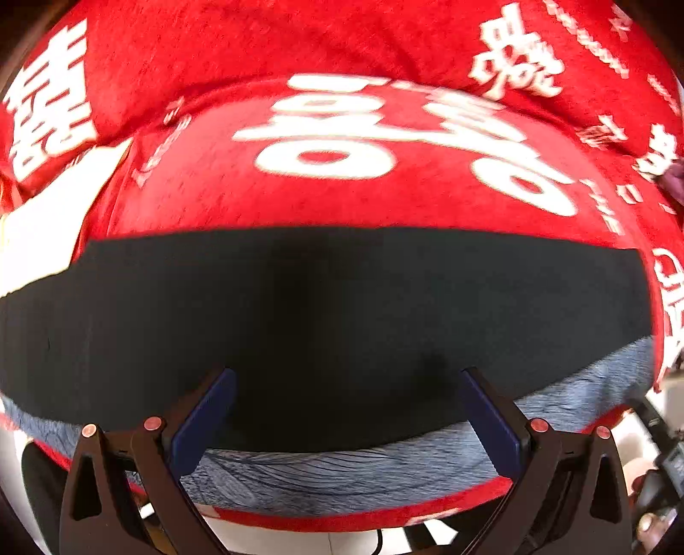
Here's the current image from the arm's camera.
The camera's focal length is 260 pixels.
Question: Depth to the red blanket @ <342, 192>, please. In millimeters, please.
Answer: Roughly 187 millimeters

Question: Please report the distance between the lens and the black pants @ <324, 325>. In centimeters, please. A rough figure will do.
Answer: Roughly 14 centimeters

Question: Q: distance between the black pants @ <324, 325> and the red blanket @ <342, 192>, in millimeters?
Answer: Roughly 102 millimeters

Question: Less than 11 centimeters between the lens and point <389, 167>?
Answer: No

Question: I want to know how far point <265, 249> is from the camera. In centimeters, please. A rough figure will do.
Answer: Roughly 16 centimeters

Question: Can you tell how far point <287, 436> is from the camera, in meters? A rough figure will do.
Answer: Roughly 0.12 meters

